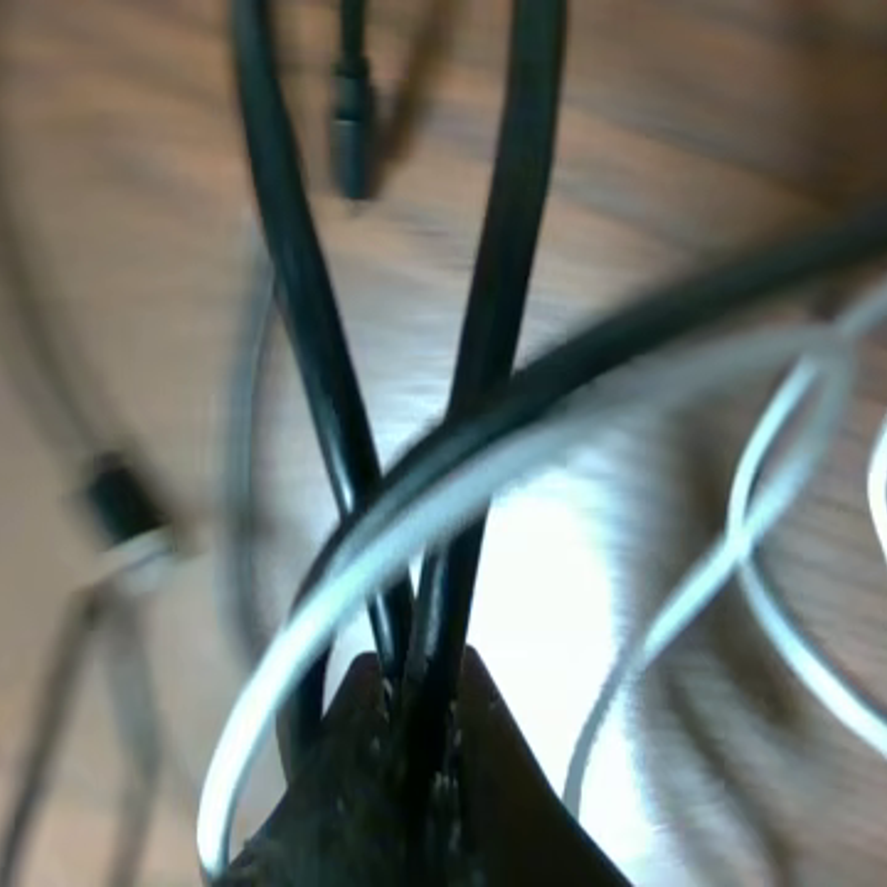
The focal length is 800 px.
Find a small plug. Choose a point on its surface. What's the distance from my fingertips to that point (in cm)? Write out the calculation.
Where the fingertips would meet: pixel (400, 733), depth ≈ 9.5 cm
Small plug: pixel (351, 75), depth ≈ 14.4 cm
Forward = object depth - fingertip depth = 14.4 - 9.5 = 4.9 cm
Right of the fingertips ≈ -0.9 cm
Down from the fingertips ≈ -10.1 cm
Distance = √(forward² + right² + down²) = √(4.9² + (-0.9)² + (-10.1)²) = 11.3 cm
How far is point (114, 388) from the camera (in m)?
0.195
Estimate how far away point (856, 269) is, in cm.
12.2
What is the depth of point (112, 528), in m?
0.210
